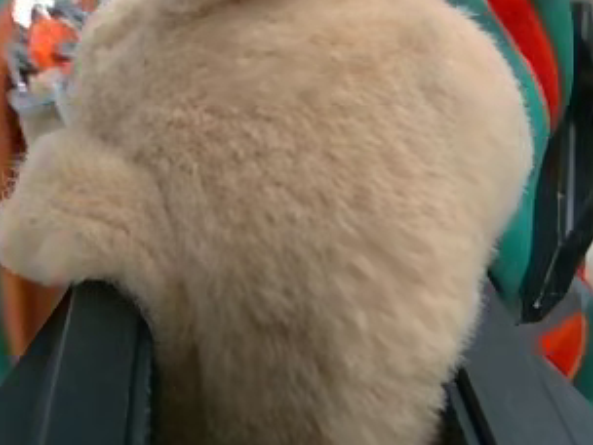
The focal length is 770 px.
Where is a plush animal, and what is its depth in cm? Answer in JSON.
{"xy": [287, 159], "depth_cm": 7.0}
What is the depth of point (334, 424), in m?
0.066
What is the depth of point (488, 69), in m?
0.075
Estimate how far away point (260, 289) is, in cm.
6.8
